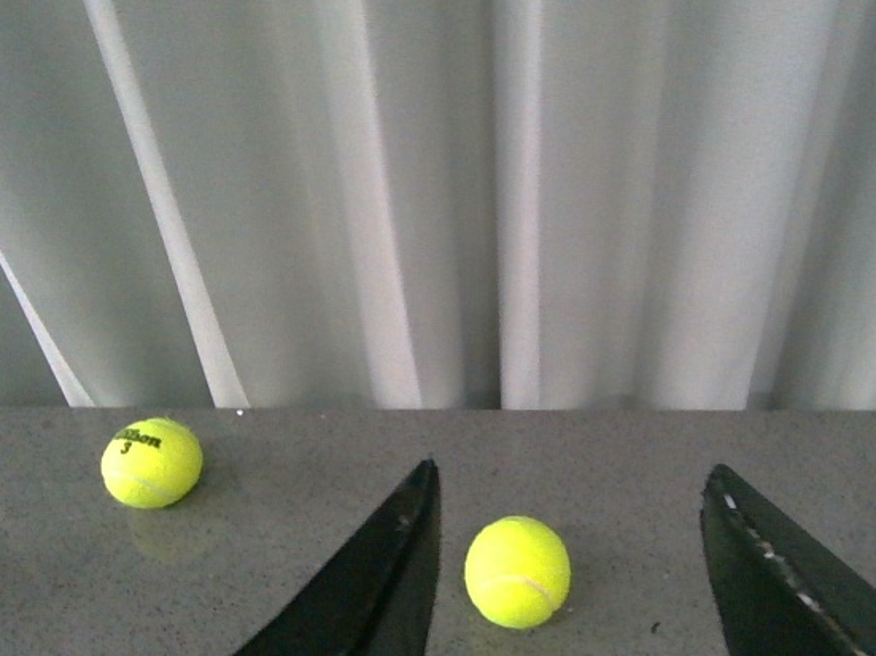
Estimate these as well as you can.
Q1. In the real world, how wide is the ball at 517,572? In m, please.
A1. 0.066 m

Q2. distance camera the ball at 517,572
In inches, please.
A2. 14.9 in

